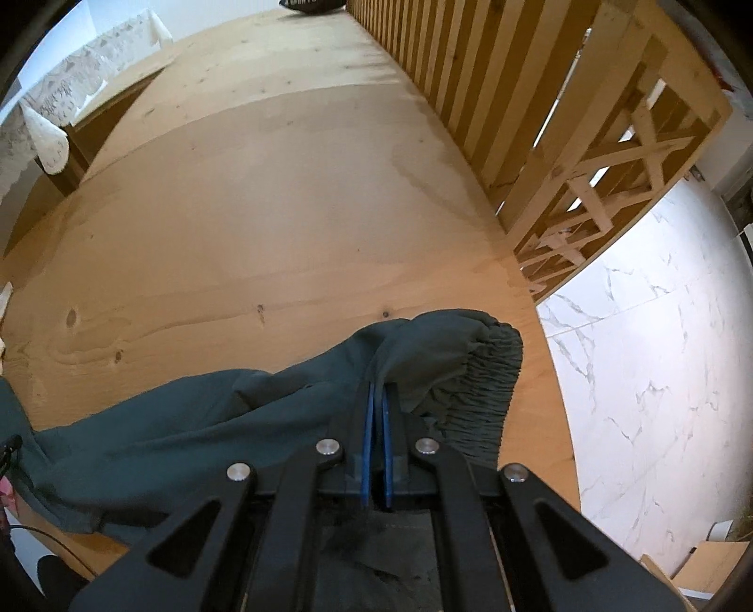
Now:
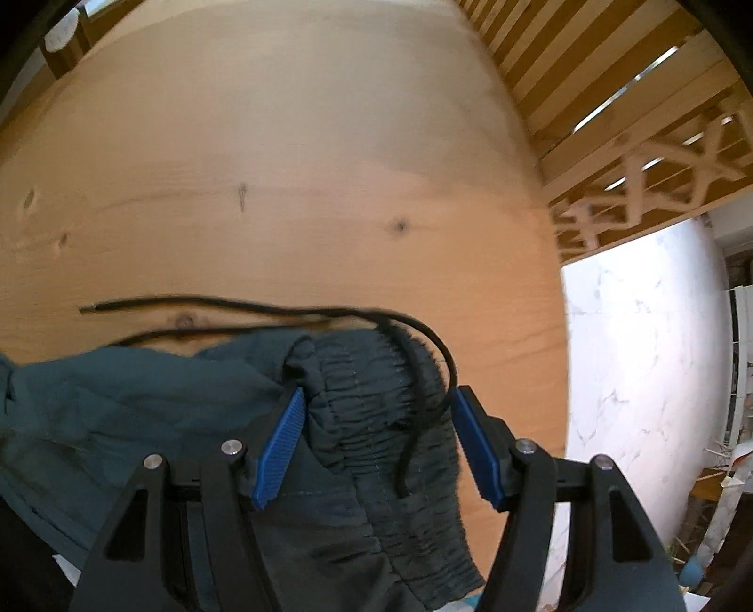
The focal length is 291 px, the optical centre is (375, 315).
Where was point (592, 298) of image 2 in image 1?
[607, 299]
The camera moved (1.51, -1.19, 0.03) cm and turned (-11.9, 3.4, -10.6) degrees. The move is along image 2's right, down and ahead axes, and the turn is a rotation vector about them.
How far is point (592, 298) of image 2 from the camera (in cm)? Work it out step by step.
Same point in image 1: (607, 299)
Lens distortion: too large to triangulate
Estimated depth ≈ 86.2 cm
